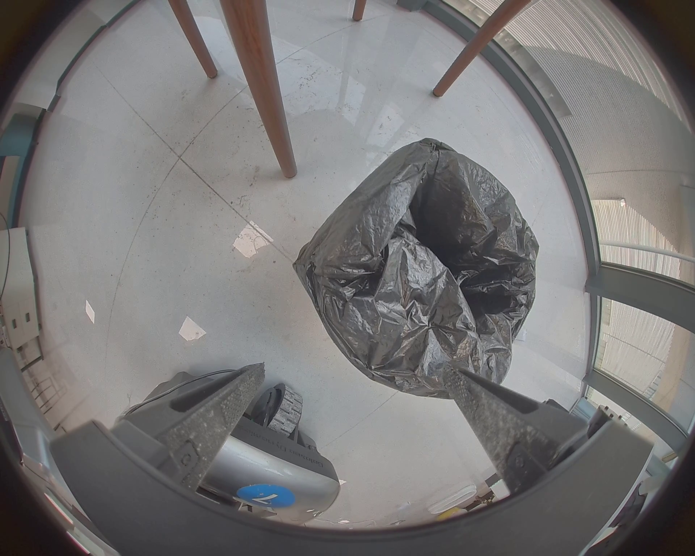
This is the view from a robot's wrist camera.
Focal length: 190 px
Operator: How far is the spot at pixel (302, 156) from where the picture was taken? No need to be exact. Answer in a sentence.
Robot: It's 327 mm away.
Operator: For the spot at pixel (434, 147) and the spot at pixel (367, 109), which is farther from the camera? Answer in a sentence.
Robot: The spot at pixel (367, 109) lies farther out.
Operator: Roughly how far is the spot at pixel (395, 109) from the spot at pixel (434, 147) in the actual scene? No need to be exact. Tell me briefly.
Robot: Looks like 336 mm.
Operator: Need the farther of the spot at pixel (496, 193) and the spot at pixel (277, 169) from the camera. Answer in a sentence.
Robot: The spot at pixel (277, 169) is deeper.
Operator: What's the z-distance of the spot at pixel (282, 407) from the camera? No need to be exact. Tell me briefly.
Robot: About 322 mm.
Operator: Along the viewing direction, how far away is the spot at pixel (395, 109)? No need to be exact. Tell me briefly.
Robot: 326 mm, roughly.
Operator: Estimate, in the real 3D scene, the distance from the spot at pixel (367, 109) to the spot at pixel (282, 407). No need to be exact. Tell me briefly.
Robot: 650 mm or so.
